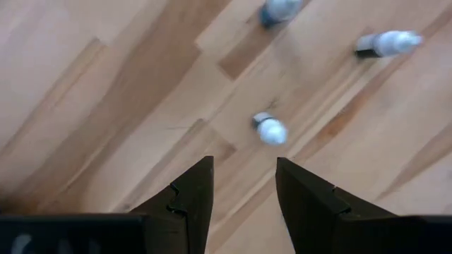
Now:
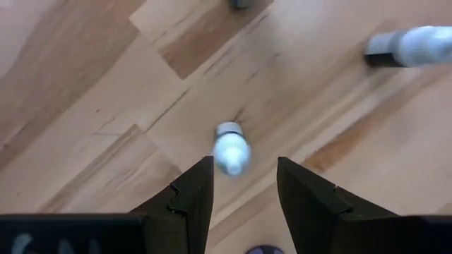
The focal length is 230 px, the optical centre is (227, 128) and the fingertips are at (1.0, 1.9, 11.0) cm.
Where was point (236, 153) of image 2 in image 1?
[276, 130]
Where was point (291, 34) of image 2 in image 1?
[305, 42]
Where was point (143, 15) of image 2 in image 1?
[203, 40]
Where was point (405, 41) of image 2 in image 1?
[380, 41]
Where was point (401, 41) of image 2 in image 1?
[378, 40]
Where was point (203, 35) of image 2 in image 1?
[246, 49]
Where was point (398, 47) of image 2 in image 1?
[376, 45]
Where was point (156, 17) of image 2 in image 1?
[212, 40]
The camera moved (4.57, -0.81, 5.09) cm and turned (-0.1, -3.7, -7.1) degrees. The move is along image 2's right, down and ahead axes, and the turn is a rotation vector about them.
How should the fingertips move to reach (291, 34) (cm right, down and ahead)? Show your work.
Match in image 1: (305, 42)
Lens distortion: small
With the camera's turn undone = (305, 42) rotated by (0.1, 3.7, 7.1) degrees = (332, 51)
Disparity in x = 332 - 291 = 41 px
Pixels from centre = 332 - 227 = 105 px
Depth = (focal length × move right - pixels from centre × move ahead) / disparity = (230 × 4.57 - 105 × 5.09) / 41 = (1051.1 - 534.45) / 41 = 516.65 / 41 = 12.6 cm
Right of the camera = (x - centre x) × depth / focal length = (291 - 227) × 12.6 / 230 = 3.5 cm
Down from the camera = (y - centre y) × depth / focal length = (34 - 128) × 12.6 / 230 = -5.1 cm
Offset = (right, down, depth) - fingertips = (3.5, -5.1, 12.6) - (1.0, 1.9, 11.0) = (2.5, -7.0, 1.6) cm
Between the fingers? no
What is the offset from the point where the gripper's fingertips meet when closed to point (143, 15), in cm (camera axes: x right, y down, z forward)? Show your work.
Match in image 1: (203, 40)
Lens distortion: small
With the camera's turn undone = (203, 40) rotated by (0.1, 3.7, 7.1) degrees = (229, 38)
Disparity in x = 229 - 143 = 86 px
Pixels from centre = 229 - 227 = 2 px
Depth = (focal length × move right - pixels from centre × move ahead) / disparity = (230 × 4.57 - 2 × 5.09) / 86 = (1051.1 - 10.18) / 86 = 1040.92 / 86 = 12.1 cm
Right of the camera = (x - centre x) × depth / focal length = (143 - 227) × 12.1 / 230 = -4.4 cm
Down from the camera = (y - centre y) × depth / focal length = (15 - 128) × 12.1 / 230 = -5.9 cm
Offset = (right, down, depth) - fingertips = (-4.4, -5.9, 12.1) - (1.0, 1.9, 11.0) = (-5.4, -7.8, 1.1) cm
Between the fingers? no
